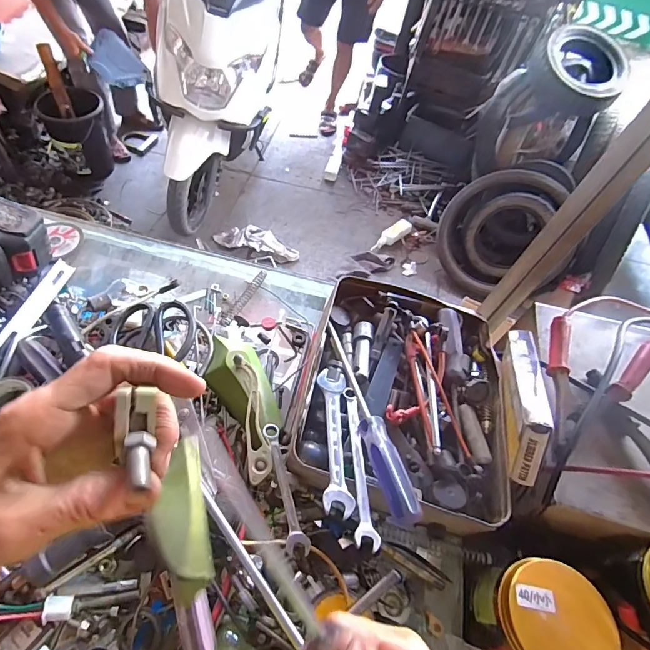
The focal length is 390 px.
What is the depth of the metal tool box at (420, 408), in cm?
40.9
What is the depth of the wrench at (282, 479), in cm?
36.1
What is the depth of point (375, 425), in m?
0.374
